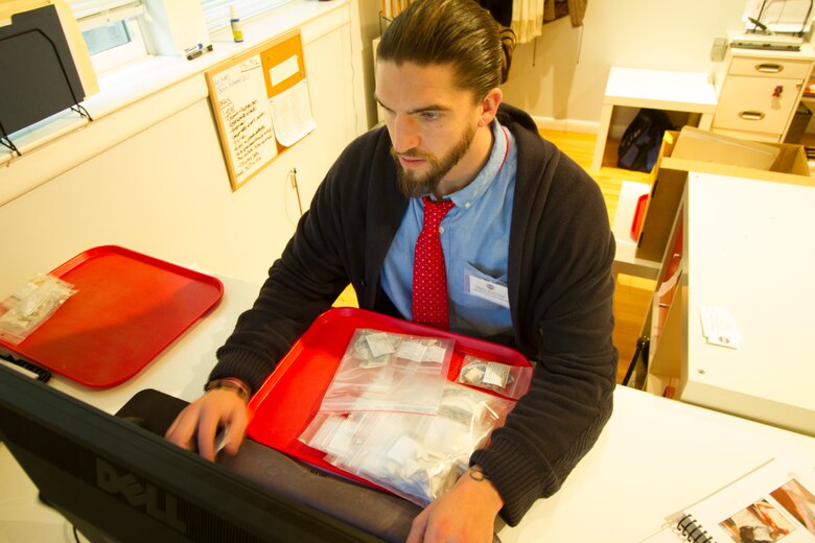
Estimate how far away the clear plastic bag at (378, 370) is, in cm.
85.7
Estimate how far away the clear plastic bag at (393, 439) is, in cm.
74.4
